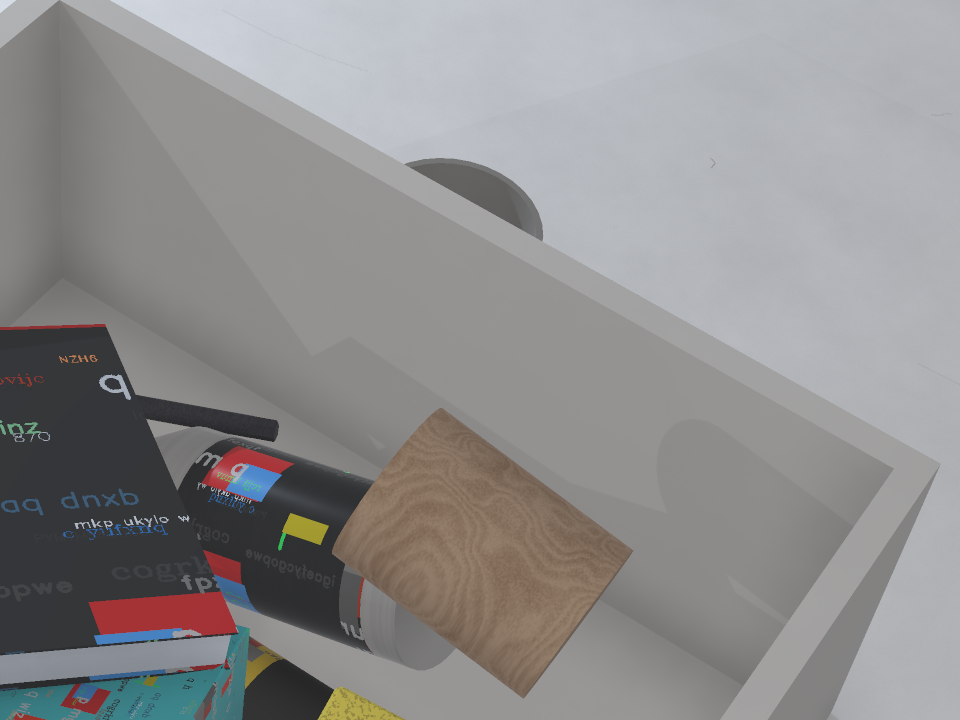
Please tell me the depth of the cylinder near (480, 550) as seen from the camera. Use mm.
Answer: 819
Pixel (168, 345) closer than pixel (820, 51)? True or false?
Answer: True.
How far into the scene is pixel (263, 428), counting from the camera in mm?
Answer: 963
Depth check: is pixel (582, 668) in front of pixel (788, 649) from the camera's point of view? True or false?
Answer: False.
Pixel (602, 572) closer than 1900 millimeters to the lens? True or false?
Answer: True.
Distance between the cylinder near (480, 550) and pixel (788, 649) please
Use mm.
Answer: 108
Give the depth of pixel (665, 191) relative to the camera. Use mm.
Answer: 1190
